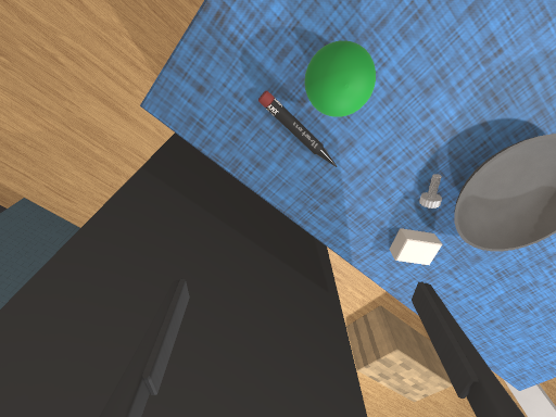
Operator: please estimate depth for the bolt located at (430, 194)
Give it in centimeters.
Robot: 28.0
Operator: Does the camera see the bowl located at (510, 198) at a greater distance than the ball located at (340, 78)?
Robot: Yep
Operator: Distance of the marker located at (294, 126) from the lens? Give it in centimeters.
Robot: 24.4
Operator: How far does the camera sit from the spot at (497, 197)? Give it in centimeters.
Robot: 29.1
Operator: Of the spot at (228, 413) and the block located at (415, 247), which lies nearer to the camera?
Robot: block located at (415, 247)
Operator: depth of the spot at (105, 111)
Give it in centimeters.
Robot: 112.4
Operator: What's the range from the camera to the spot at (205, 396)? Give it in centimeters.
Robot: 46.2
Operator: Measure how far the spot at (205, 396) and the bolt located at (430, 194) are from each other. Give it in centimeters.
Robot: 45.6
